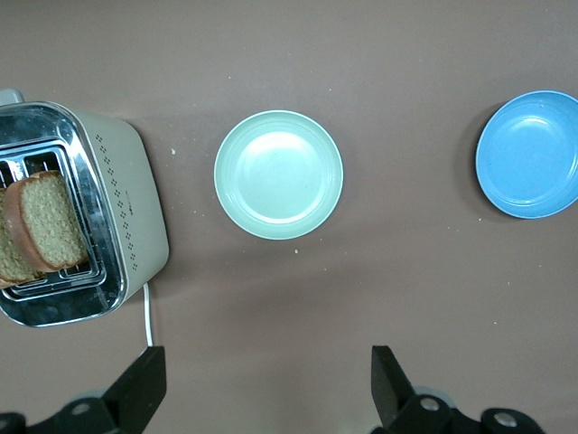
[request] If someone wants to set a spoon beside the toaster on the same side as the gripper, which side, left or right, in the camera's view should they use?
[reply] Right
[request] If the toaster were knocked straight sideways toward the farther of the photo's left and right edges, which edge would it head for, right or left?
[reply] Right
